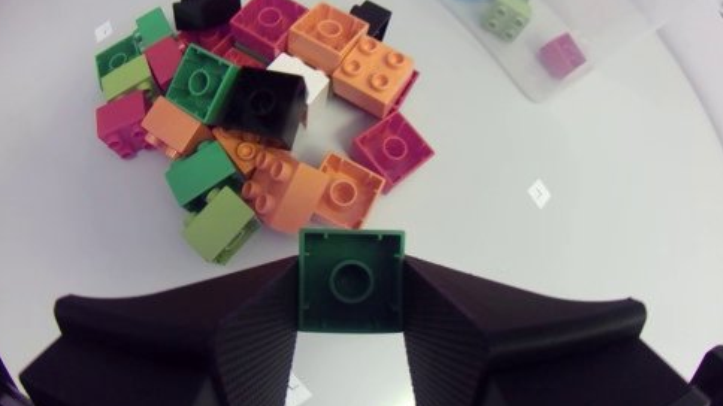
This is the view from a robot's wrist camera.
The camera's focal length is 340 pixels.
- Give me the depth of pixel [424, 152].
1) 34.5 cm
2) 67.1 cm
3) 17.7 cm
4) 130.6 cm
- 3
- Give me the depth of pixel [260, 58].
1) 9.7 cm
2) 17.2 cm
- 2
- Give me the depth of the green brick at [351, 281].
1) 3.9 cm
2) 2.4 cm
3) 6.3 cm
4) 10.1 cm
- 4
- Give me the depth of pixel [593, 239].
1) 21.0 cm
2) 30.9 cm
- 1
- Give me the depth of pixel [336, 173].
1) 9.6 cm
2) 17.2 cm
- 2
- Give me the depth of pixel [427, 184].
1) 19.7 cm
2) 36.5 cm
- 1
